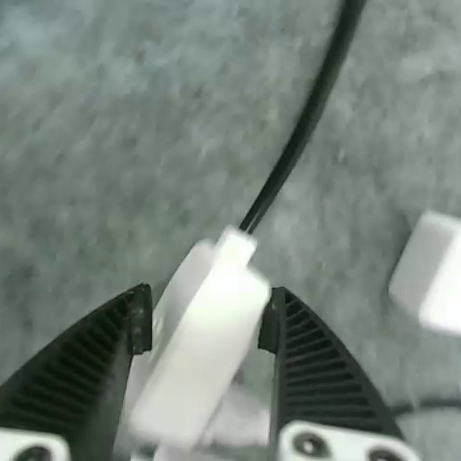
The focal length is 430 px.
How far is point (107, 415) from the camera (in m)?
0.093
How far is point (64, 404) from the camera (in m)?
0.085
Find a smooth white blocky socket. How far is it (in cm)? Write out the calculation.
Position in the image: (438, 278)
Endpoints: (432, 329), (458, 219)
Size in the image = √((458 − 432)² + (329 − 219)²) = 113 px
Real size ≈ 3.2 cm
Distance = focal length × real size / size in the image = 430 × 3.2 / 113 = 12.2 cm
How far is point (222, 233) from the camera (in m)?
0.133
